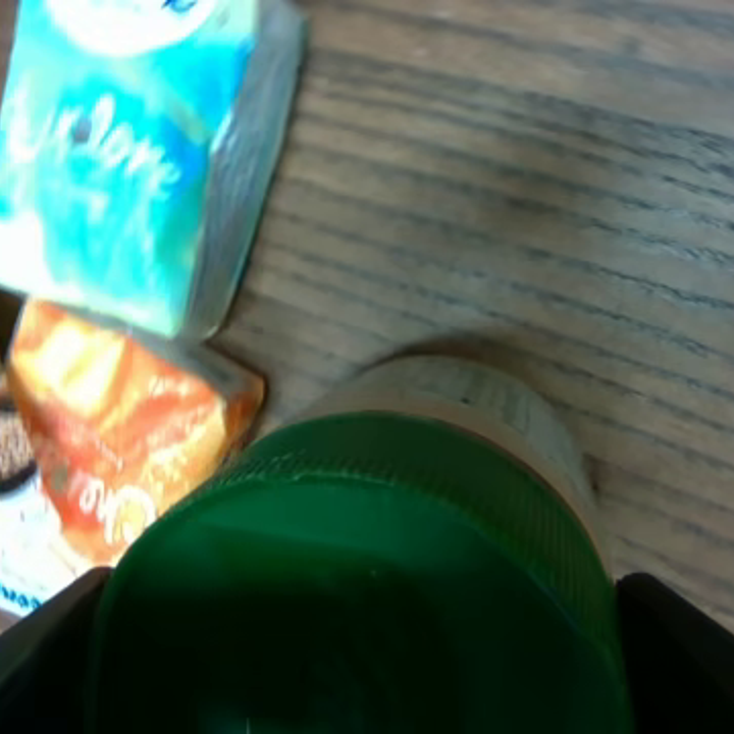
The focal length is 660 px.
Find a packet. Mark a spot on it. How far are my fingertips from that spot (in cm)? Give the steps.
Where the fingertips would meet: pixel (386, 607), depth ≈ 9.5 cm
Packet: pixel (151, 82), depth ≈ 12.2 cm
Ahead = object depth − fingertip depth = 12.2 − 9.5 = 2.7 cm
Right of the fingertips ≈ -4.4 cm
Down from the fingertips ≈ -8.7 cm
Total distance = √(ahead² + right² + down²) = √(2.7² + (-4.4)² + (-8.7)²) = 10.1 cm
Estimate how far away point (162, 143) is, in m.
0.124
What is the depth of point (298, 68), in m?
0.147
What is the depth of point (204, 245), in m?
0.133
